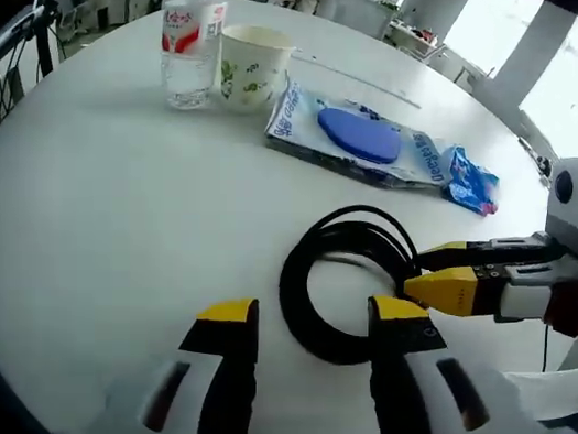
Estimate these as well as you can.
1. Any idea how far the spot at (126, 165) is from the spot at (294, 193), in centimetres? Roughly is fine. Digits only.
15
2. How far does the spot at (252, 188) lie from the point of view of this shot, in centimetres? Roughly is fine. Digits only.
18
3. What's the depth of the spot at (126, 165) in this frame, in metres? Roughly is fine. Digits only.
0.16
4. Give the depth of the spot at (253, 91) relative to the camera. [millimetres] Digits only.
197
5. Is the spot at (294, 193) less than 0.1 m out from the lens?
no
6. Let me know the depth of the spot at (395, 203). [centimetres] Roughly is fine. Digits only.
21
